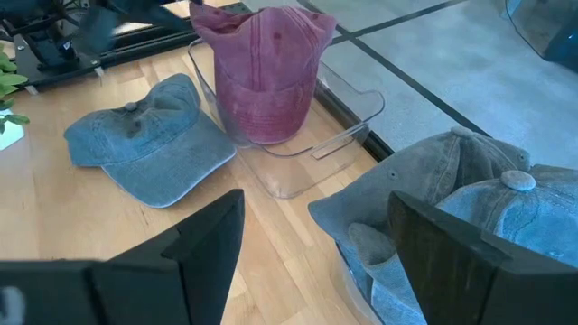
Where does the hat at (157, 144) lie, in inches, relative to the point between the gripper's closed fingertips? Use camera axes x right, y down, z forward. Answer: -7.1, -1.6, 10.7
Give me the position of the round top button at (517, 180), taking the gripper's closed fingertip point as the reference, in inches along the camera axes (x right, y down, z forward). Answer: 4.9, -0.3, 2.4
